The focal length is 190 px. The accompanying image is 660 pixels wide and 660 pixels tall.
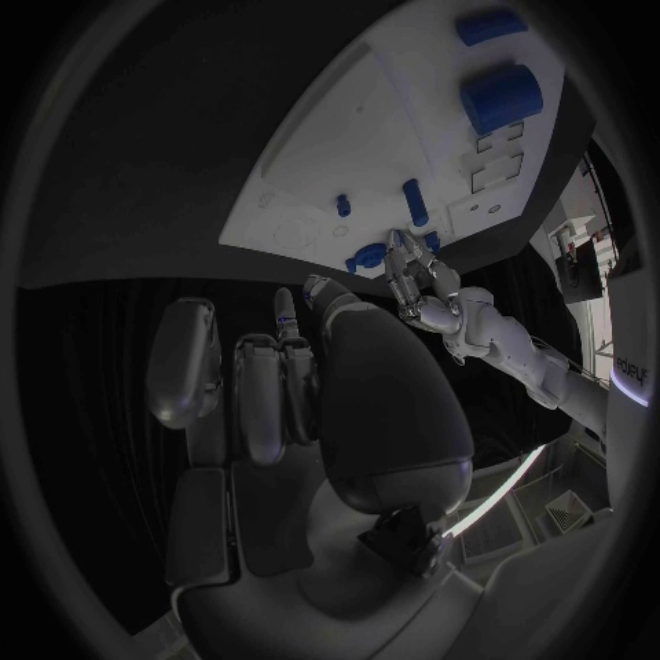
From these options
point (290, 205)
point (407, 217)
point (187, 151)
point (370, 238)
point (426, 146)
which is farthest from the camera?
point (370, 238)

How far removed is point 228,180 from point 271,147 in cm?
5.2

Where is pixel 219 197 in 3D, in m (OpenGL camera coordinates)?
(-0.104, 0.104, -0.145)

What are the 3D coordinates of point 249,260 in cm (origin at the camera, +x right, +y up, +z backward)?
(-12.0, 8.7, -26.9)

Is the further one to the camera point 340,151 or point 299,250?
point 299,250

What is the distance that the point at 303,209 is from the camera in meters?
0.188

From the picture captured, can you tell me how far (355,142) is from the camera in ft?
0.355

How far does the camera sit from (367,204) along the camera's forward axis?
0.588 feet

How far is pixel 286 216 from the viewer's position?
0.631 feet

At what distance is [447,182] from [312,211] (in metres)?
0.169

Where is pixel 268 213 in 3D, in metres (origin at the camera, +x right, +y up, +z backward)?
(-0.061, 0.100, -0.180)

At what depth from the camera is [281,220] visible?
197mm

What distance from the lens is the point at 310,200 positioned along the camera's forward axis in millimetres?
159

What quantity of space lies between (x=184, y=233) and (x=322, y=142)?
17.4 cm

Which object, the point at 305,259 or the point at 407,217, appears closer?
the point at 407,217

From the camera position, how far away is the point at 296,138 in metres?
0.097

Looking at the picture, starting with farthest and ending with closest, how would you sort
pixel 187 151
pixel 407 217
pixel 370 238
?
1. pixel 370 238
2. pixel 407 217
3. pixel 187 151

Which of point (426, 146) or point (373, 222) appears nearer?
point (426, 146)

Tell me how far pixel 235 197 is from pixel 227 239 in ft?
0.190

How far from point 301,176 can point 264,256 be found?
6.24 inches

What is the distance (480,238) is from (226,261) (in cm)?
53.9

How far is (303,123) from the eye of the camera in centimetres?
8.9

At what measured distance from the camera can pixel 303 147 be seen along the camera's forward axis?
105 mm
